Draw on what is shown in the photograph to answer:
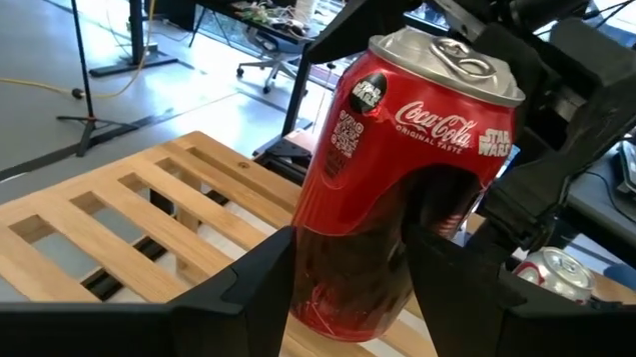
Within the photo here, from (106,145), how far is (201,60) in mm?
1560

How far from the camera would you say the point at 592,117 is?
133 mm

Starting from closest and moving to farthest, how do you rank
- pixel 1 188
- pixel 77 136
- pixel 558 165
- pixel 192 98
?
pixel 558 165
pixel 1 188
pixel 77 136
pixel 192 98

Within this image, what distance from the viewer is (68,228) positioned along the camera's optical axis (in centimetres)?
16.2

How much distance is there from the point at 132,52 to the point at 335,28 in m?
2.84

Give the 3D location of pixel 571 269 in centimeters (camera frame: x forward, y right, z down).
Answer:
(33.4, 26.7, 9.6)

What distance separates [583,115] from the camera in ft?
0.44

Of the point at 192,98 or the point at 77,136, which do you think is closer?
the point at 77,136

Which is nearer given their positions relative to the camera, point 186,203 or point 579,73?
point 579,73

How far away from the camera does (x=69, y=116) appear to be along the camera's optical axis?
180.9 centimetres

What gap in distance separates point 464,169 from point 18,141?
6.904 ft

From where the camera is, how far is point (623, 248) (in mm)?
591

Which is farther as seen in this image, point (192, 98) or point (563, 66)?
point (192, 98)

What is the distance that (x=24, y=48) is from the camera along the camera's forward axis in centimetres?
227.4

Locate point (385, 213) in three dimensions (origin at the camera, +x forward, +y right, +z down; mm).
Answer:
(99, 21, 11)

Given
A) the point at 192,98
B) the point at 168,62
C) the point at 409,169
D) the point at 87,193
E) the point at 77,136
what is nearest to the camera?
the point at 409,169

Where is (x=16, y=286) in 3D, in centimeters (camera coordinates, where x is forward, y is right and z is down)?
(13.4, -12.5, 4.5)

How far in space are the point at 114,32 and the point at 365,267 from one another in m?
3.50

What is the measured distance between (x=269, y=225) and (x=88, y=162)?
5.787ft

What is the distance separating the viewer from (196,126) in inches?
83.58

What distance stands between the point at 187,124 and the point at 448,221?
222.7 cm

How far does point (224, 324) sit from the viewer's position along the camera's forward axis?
0.160 ft

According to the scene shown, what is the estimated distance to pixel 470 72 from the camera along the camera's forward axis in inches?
3.54
